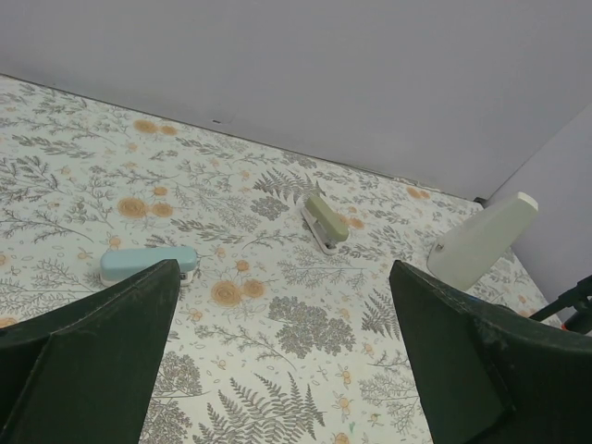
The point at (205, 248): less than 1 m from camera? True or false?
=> true
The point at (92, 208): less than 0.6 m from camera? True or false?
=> true
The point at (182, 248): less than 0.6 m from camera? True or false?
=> true
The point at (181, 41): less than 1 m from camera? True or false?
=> true
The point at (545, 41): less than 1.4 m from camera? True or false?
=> true
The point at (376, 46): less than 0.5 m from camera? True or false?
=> false
